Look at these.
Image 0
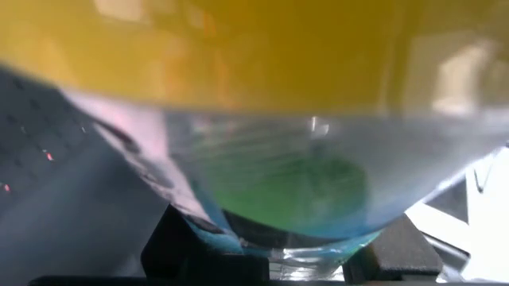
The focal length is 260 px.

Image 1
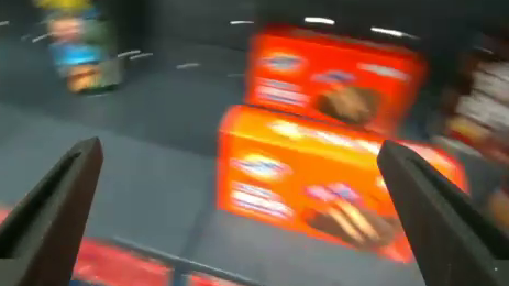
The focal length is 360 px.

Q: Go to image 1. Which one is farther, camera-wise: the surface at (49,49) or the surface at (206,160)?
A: the surface at (49,49)
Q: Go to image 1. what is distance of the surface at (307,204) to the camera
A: ~31.4 centimeters
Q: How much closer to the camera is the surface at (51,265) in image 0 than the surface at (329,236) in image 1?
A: 9.2 centimeters
